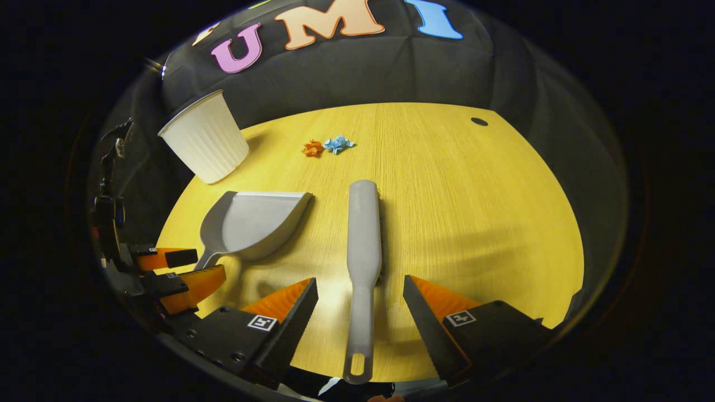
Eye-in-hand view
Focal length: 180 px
I'd like the distance from the camera to the yellow wooden desktop at (480,212). Answer in centimeters.
24.5 centimeters
What's the range from the camera to pixel (392,123) in centimeters?
44.5 centimeters
How much farther away does pixel (221,167) sit than pixel (434,261) in centimeters?
16.9 centimeters
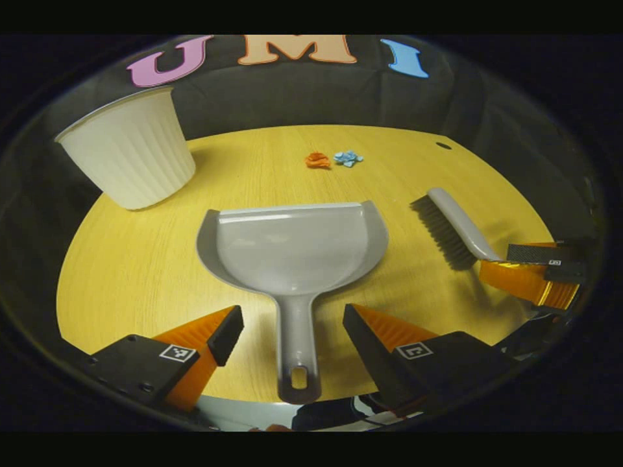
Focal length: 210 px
I'd like the distance from the camera to the flat grey plastic dustpan at (295,250). Answer in centimeters.
22.7 centimeters
What's the range from the camera to pixel (134,135) in centimeters?
16.4 centimeters
How much farther away does pixel (409,232) sit than pixel (214,307) in centimeters?
7.8 centimeters
